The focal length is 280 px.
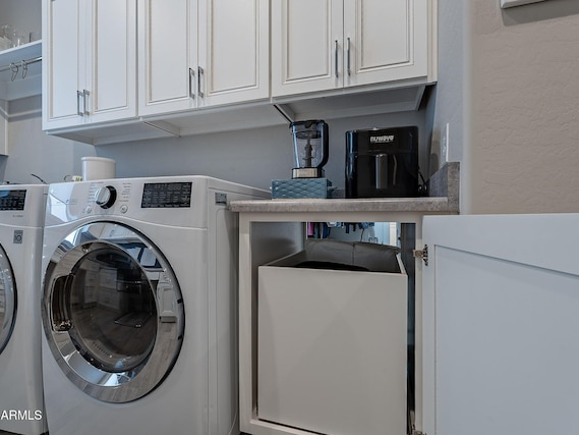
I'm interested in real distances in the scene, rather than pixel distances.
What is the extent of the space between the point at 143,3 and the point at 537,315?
1984 mm

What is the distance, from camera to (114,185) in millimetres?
1016

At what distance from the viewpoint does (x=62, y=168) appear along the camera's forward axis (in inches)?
87.1

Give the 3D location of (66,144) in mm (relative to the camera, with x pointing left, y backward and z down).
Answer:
(1744, -2215, -573)

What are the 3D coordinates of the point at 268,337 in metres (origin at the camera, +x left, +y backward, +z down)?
(0.08, -0.99, 0.43)

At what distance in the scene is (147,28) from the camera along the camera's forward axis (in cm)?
148

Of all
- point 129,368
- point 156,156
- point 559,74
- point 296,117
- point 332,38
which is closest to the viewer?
point 559,74

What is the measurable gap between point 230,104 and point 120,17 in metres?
0.83

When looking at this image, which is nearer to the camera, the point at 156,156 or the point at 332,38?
the point at 332,38

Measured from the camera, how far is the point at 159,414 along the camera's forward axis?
95 cm

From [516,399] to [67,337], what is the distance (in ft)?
4.49

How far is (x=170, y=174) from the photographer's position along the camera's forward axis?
190cm

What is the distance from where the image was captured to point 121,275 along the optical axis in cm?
106

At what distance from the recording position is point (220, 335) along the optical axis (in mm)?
991

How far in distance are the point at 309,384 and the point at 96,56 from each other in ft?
6.45

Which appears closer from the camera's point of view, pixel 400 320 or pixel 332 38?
pixel 400 320

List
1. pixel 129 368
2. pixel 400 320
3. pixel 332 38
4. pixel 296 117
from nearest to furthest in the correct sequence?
pixel 400 320 < pixel 129 368 < pixel 332 38 < pixel 296 117

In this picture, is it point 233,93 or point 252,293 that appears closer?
point 252,293

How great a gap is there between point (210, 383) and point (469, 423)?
2.54 feet

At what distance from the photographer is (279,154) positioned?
1.65 metres

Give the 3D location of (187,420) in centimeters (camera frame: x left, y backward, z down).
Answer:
(33, -92, 66)

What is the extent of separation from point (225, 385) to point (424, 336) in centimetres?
71

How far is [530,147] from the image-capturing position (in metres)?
0.62
